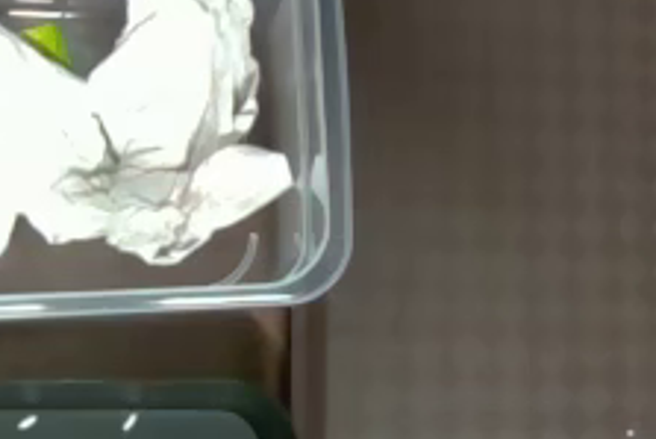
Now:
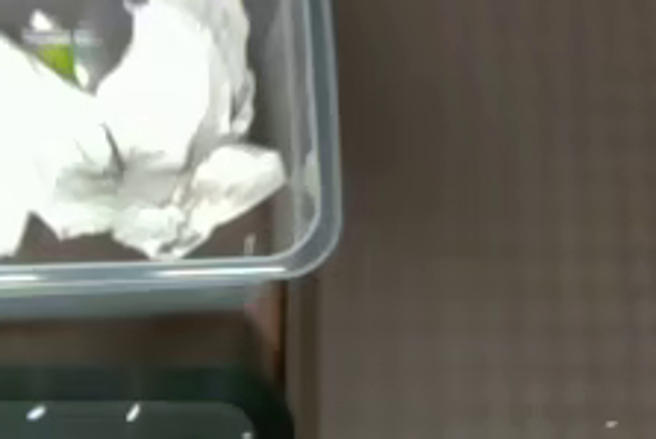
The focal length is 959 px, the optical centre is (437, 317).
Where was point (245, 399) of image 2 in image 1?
[248, 408]
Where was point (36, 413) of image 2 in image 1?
[28, 423]
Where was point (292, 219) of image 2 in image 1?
[299, 230]
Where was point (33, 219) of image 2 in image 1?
[22, 222]
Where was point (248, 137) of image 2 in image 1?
[252, 136]
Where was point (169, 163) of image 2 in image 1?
[166, 161]
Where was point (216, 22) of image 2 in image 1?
[217, 7]
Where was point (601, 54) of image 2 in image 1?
[631, 32]
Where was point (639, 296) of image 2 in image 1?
out of view
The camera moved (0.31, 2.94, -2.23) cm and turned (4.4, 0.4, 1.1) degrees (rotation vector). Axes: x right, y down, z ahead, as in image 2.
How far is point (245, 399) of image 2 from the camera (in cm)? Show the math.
Same point in image 1: (248, 408)
Lens distortion: small
Corrected for the turn = (248, 408) rotated by (-4.4, -0.4, -1.1) degrees = (242, 487)
Parallax in y = 487 - 399 = 88 px
Pixels from centre = 487 - 317 = 170 px
Depth = (focal length * move down - pixels from centre * move ahead) / parallax = (959 * 2.94 - 170 * (-2.23)) / 88 = (2819.46 - (-379.1)) / 88 = 3198.56 / 88 = 36.3 cm
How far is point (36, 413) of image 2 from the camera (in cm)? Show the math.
Same point in image 1: (28, 423)
Lens distortion: small
Corrected for the turn = (28, 423) rotated by (-4.4, -0.4, -1.1) degrees = (18, 507)
Parallax in y = 507 - 413 = 94 px
Pixels from centre = 507 - 317 = 190 px
Depth = (focal length * move down - pixels from centre * move ahead) / parallax = (959 * 2.94 - 190 * (-2.23)) / 94 = (2819.46 - (-423.7)) / 94 = 3243.16 / 94 = 34.5 cm
